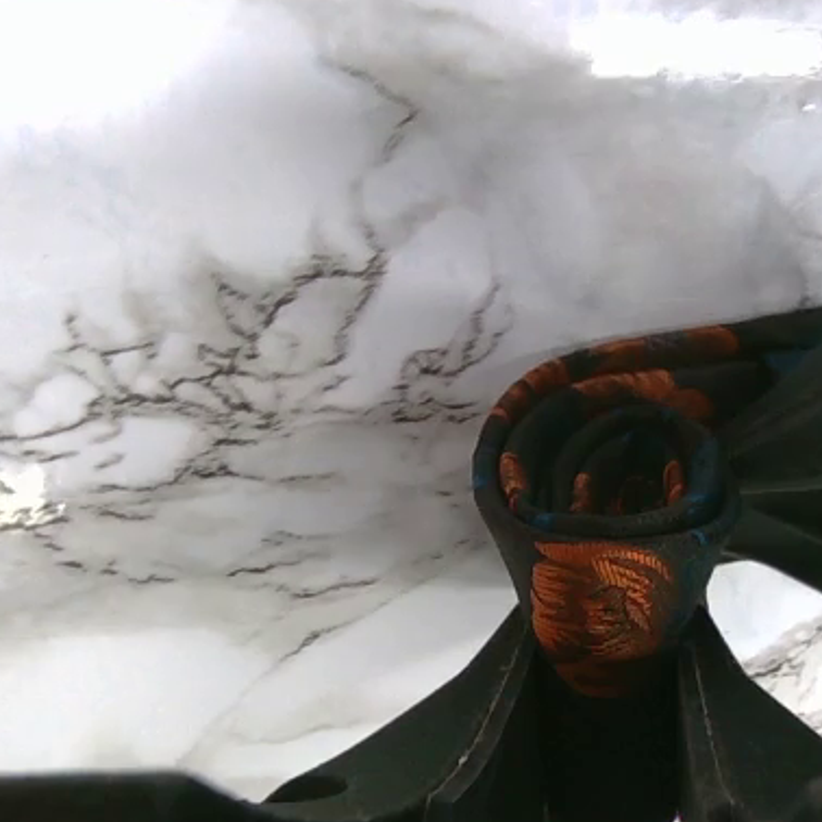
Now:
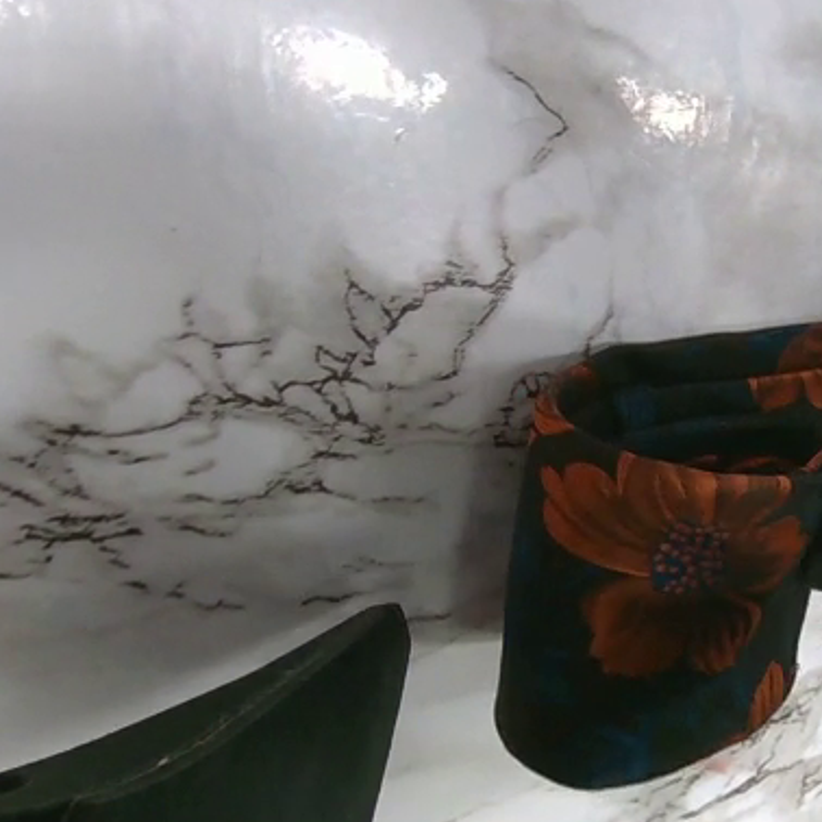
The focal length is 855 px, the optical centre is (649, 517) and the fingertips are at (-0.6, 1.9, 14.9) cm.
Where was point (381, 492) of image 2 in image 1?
[287, 472]
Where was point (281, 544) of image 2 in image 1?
[199, 523]
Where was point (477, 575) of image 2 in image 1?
[400, 540]
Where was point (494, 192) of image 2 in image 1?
[350, 185]
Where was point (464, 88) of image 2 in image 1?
[299, 90]
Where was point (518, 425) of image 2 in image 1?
[416, 400]
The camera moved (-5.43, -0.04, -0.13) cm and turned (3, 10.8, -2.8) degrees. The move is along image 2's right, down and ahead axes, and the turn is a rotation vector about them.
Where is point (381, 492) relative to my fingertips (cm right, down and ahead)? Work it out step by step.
In image 1: (287, 472)
Lens distortion: small
Corrected for the turn = (287, 472) rotated by (-3, -10.8, 2.8) degrees = (81, 491)
Shift in x = 81 - 381 = -300 px
Pixels from centre = 81 - 649 = -568 px
Depth = (focal length × move right - pixels from centre × move ahead) / shift = (855 × (-5.43) - (-568) × (-0.13)) / (-300) = (-4642.65 - 73.84) / (-300) = -4716.49 / (-300) = 15.7 cm
Right of the camera = (x - centre x) × depth / focal length = (381 - 649) × 15.7 / 855 = -4.9 cm
Down from the camera = (y - centre y) × depth / focal length = (492 - 517) × 15.7 / 855 = -0.5 cm
From the fingertips = (right, down, depth) - fingertips = (-4.9, -0.5, 15.7) - (-0.6, 1.9, 14.9) = (-4.3, -2.4, 0.8) cm
Between the fingers? no
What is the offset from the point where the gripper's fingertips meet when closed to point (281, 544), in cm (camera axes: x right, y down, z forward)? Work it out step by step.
In image 1: (199, 523)
Lens distortion: small
Corrected for the turn = (199, 523) rotated by (-3, -10.8, 2.8) degrees = (-34, 542)
Shift in x = -34 - 281 = -315 px
Pixels from centre = -34 - 649 = -683 px
Depth = (focal length × move right - pixels from centre × move ahead) / shift = (855 × (-5.43) - (-683) × (-0.13)) / (-315) = (-4642.65 - 88.79) / (-315) = -4731.44 / (-315) = 15.0 cm
Right of the camera = (x - centre x) × depth / focal length = (281 - 649) × 15.0 / 855 = -6.5 cm
Down from the camera = (y - centre y) × depth / focal length = (544 - 517) × 15.0 / 855 = 0.5 cm
From the fingertips = (right, down, depth) - fingertips = (-6.5, 0.5, 15.0) - (-0.6, 1.9, 14.9) = (-5.9, -1.4, 0.1) cm
Between the fingers? no
